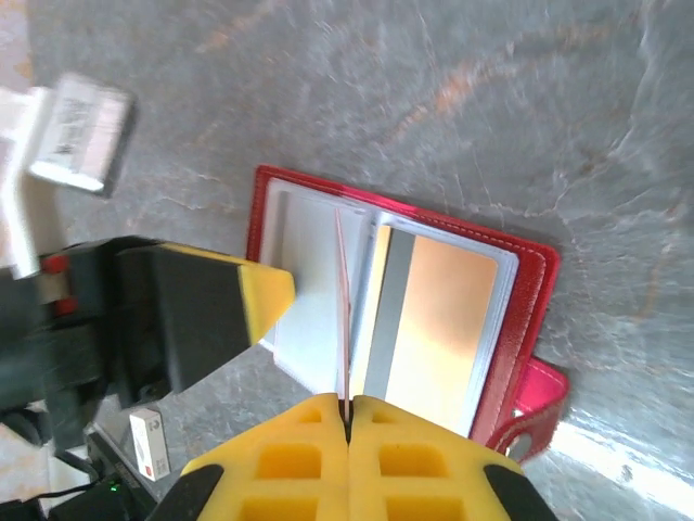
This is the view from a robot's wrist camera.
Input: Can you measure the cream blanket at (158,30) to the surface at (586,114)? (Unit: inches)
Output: I don't see any cream blanket in this image.
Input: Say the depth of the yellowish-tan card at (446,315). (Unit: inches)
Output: 6.5 inches
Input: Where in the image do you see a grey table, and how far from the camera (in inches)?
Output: (510,98), 5.9 inches
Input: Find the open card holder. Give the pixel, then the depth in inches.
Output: (531,288), 5.8 inches
